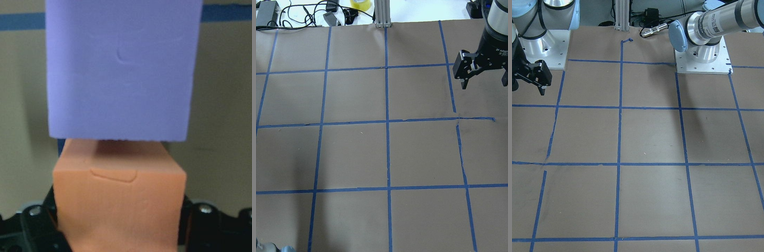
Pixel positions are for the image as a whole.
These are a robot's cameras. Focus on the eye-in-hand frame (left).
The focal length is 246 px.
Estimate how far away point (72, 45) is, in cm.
9.7
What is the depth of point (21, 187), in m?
0.18
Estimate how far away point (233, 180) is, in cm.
17.0
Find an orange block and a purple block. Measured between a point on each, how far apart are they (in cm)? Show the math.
Orange block: pixel (120, 204), depth ~ 11.2 cm
Purple block: pixel (120, 67), depth ~ 9.7 cm
Gap across the image ~ 5.9 cm
Depth gap = 11.2 - 9.7 = 1.5 cm
Distance = sqrt(gap across the image**2 + depth gap**2) = sqrt(5.9**2 + 1.5**2) = 6.1 cm
